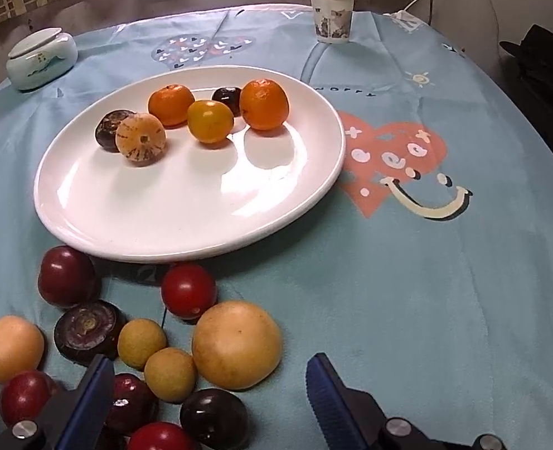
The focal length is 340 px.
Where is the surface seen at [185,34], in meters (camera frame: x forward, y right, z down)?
(0.530, -0.143, -0.346)

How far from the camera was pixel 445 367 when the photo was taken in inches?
6.65

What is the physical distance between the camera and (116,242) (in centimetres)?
21.8

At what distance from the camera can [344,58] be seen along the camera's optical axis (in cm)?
43.9

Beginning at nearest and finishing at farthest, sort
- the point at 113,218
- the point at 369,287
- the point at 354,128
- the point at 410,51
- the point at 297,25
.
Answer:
1. the point at 369,287
2. the point at 113,218
3. the point at 354,128
4. the point at 410,51
5. the point at 297,25

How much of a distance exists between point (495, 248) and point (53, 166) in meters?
0.370

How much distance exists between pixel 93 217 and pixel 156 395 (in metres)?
0.152

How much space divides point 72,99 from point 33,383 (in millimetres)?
415

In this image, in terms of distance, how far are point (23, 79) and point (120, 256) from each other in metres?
0.506

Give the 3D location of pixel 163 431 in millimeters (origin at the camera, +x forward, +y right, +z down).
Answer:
(127, -48, 92)

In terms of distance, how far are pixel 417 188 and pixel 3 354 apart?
1.034ft

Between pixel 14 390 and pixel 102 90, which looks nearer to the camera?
pixel 14 390

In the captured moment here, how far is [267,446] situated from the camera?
0.143 m

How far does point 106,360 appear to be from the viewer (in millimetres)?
97

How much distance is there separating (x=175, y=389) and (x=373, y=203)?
0.189 metres

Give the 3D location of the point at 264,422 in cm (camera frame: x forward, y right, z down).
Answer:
(15.2, -0.3, 9.8)

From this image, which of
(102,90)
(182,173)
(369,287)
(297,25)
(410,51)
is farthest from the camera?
(297,25)

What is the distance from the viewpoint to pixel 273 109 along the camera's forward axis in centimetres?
27.9

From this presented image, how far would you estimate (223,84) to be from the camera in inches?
13.46

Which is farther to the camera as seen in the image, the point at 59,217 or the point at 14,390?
the point at 59,217

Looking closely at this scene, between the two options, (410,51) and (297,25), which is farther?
(297,25)

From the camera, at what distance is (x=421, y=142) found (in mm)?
303

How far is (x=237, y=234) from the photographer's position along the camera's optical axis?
188 millimetres
